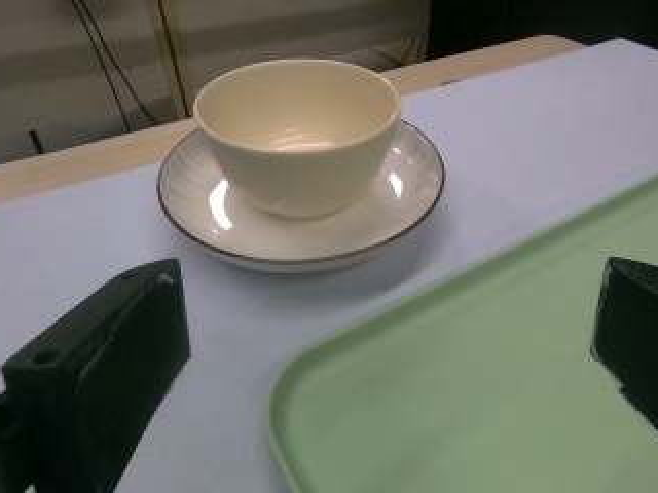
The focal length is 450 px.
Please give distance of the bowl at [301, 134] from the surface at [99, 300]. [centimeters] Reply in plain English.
Best guess: 27.5cm.

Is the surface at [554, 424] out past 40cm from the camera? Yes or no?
no

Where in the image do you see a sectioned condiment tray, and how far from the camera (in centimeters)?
This photo doesn't show any sectioned condiment tray.

